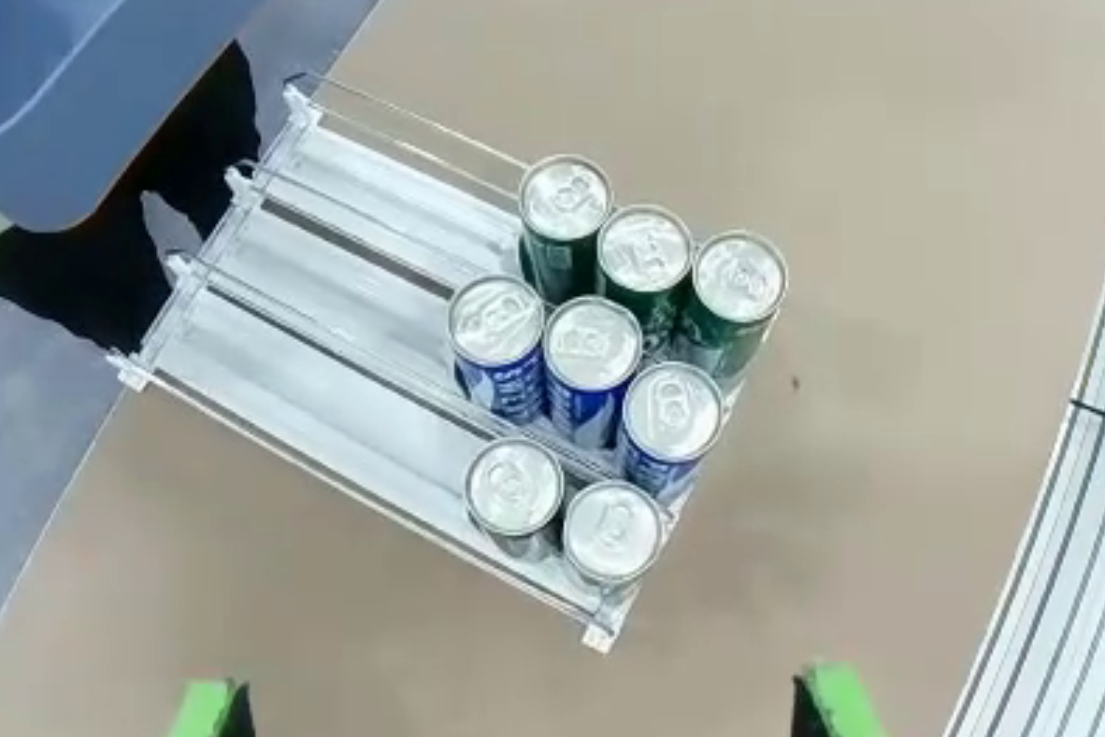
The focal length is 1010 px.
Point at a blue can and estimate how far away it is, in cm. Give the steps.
Pixel: (495, 315)
Edges: (452, 348), (539, 348)
Span in the image = 539 − 452 = 87 px
True span ≈ 4.5 cm
Distance = focal length × true span / span in the image = 1010 × 4.5 / 87 = 52.2 cm
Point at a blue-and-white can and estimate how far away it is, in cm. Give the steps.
Pixel: (674, 413)
Edges: (627, 401), (707, 453)
Span in the image = √((707 − 627)² + (453 − 401)²) = 95 px
True span ≈ 4.8 cm
Distance = focal length × true span / span in the image = 1010 × 4.8 / 95 = 51.0 cm
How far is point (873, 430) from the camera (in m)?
0.64
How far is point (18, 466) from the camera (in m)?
1.58
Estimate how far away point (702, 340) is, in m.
0.57
